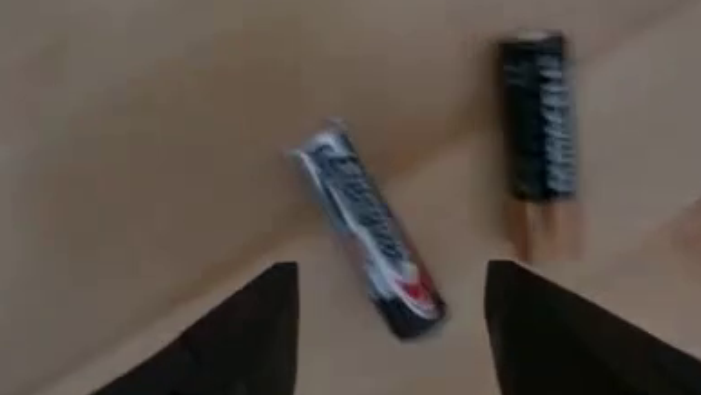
the batteries @ [372, 232] z distance from camera ... 12.3cm
depth reading for the spot at pixel [28, 339] ... 12.7cm
the spot at pixel [422, 55] depth from viewpoint ... 12.4cm
deeper object, the spot at pixel [48, 319] vs the spot at pixel [607, 256] ... the spot at pixel [607, 256]
